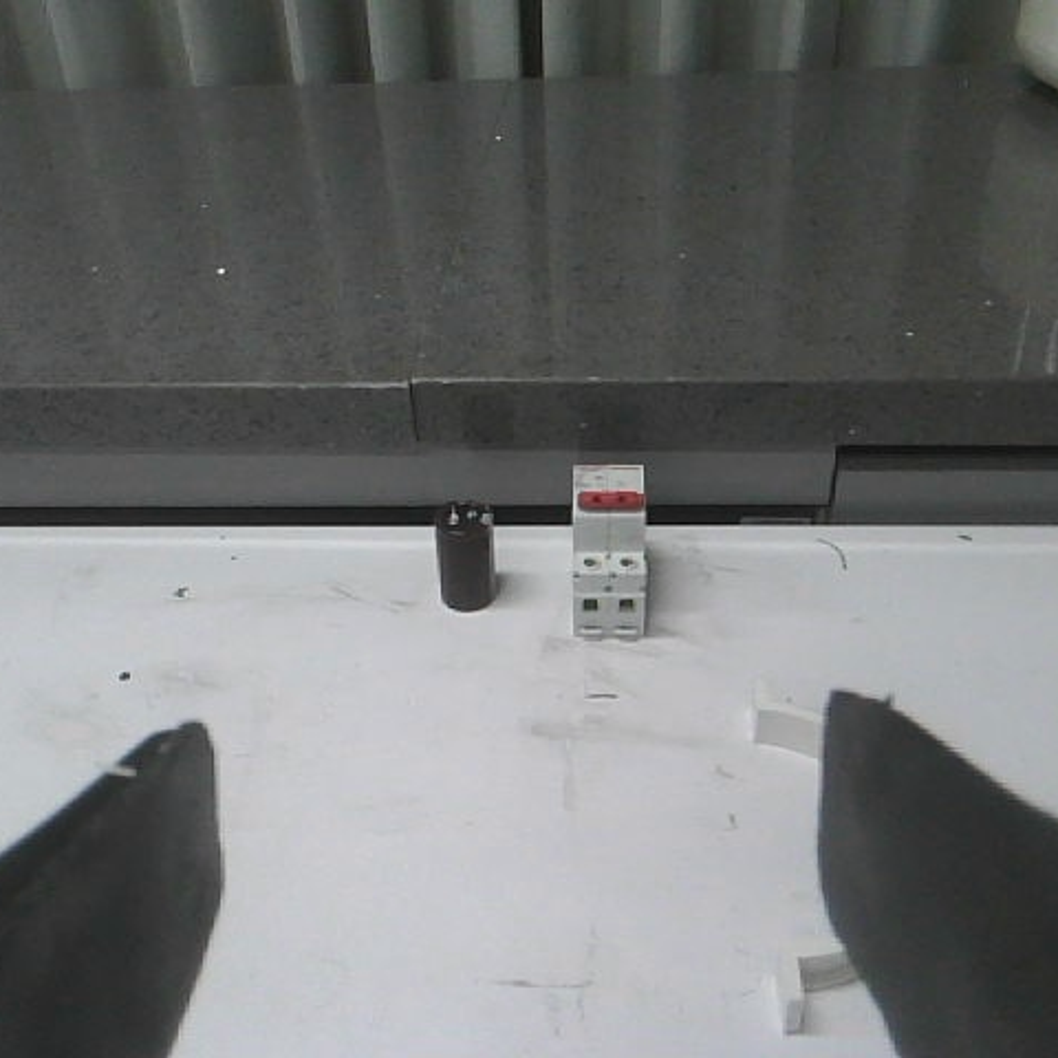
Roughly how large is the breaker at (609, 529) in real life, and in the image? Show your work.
Actual size ~ 8.4 cm
Endpoints: (608, 465), (611, 635)
Size in pixels = sqrt((611 - 608)**2 + (635 - 465)**2) = 170 px
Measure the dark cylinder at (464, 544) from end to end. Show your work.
Actual size ~ 5.8 cm
Endpoints: (463, 503), (467, 611)
Size in pixels = sqrt((467 - 463)**2 + (611 - 503)**2) = 108 px
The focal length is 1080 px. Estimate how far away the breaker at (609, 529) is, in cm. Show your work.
Distance = focal length * actual size / size in pixels = 1080 * 8.4 / 170 = 53.4 cm
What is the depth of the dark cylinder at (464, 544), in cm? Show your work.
Distance = focal length * actual size / size in pixels = 1080 * 5.8 / 108 = 58.0 cm
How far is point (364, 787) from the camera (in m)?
0.470
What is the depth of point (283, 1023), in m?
0.384
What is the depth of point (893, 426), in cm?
55.5
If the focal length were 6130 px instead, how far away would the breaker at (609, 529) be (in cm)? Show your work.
Distance = focal length * actual size / size in pixels = 6130 * 8.4 / 170 = 302.9 cm
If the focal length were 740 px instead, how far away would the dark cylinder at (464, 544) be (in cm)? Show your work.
Distance = focal length * actual size / size in pixels = 740 * 5.8 / 108 = 39.7 cm
